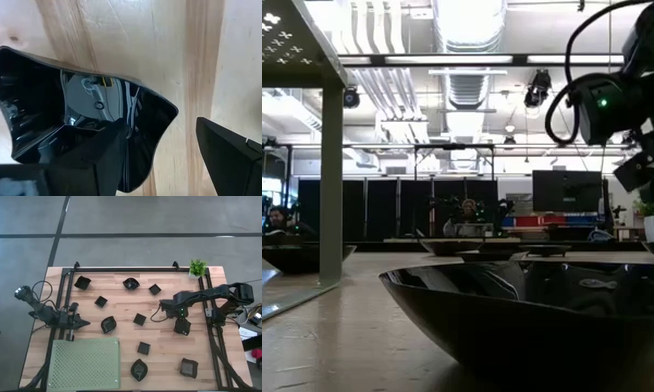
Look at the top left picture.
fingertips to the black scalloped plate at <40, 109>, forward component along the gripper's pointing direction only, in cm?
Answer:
0.8
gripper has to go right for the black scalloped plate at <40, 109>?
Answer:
No.
